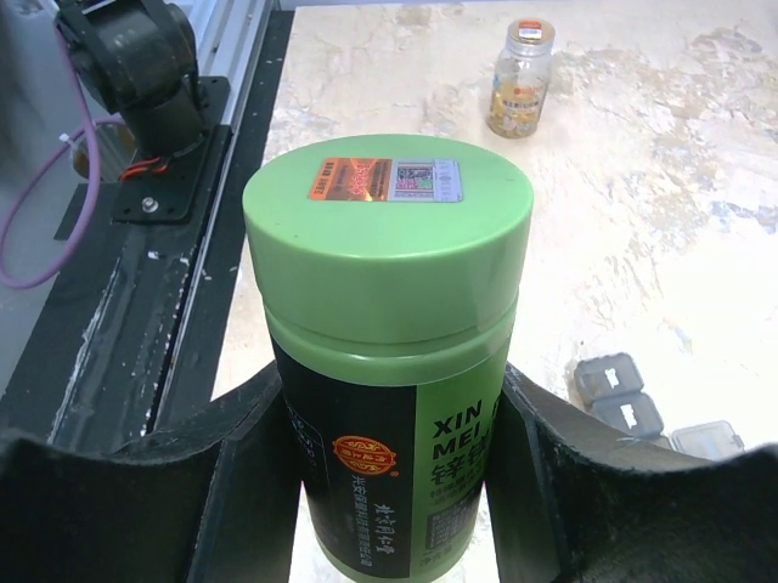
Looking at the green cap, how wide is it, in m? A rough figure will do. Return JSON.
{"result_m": 0.04}

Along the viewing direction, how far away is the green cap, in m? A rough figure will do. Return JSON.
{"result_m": 0.06}

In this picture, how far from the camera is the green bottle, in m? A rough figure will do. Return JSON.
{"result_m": 0.07}

